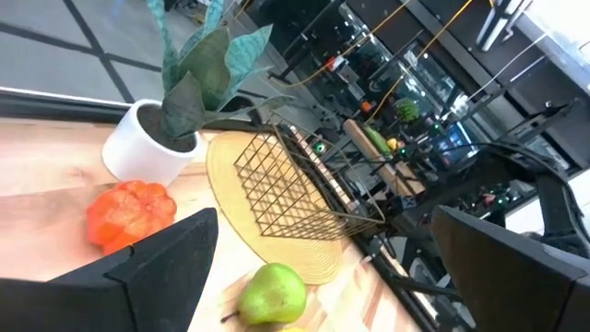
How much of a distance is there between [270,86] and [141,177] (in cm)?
390.9

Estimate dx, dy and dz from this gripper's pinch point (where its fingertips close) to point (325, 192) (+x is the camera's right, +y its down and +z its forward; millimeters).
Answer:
(66, 44, 709)

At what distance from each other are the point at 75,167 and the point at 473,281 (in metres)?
0.382

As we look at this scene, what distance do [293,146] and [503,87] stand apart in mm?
3924

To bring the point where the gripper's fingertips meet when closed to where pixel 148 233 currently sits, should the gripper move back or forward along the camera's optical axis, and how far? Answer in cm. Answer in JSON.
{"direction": "forward", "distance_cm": 17.4}

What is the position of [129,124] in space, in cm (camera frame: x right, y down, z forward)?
(-19.2, -5.0, 33.8)

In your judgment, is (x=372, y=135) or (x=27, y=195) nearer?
(x=27, y=195)

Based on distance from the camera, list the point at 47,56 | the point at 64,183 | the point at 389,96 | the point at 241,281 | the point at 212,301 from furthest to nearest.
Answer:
the point at 389,96 > the point at 47,56 > the point at 241,281 > the point at 212,301 > the point at 64,183

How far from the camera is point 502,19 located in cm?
311.8

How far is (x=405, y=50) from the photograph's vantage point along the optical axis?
4.033 meters

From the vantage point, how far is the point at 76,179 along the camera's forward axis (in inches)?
12.54

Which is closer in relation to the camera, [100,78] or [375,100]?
[100,78]

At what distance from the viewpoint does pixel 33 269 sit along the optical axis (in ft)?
0.793

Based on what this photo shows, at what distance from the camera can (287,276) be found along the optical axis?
0.373m

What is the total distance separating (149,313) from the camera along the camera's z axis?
0.067m

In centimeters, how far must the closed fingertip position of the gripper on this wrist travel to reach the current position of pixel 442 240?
4.0

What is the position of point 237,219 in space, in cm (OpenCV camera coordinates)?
(-9.6, 8.1, 47.6)

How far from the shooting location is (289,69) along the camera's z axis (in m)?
4.448

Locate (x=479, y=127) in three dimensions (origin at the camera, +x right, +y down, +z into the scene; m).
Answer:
(2.351, -0.535, 3.832)

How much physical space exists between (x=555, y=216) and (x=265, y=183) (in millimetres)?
501

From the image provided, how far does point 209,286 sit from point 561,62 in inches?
182.21

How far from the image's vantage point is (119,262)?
66mm

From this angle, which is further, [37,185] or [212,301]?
[212,301]

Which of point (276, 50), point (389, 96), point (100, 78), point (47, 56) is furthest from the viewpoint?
point (276, 50)

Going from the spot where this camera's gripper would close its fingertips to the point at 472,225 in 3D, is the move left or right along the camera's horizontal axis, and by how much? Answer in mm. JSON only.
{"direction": "right", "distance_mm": 41}

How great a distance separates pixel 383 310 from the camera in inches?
25.64

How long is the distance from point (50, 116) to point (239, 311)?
1.044 feet
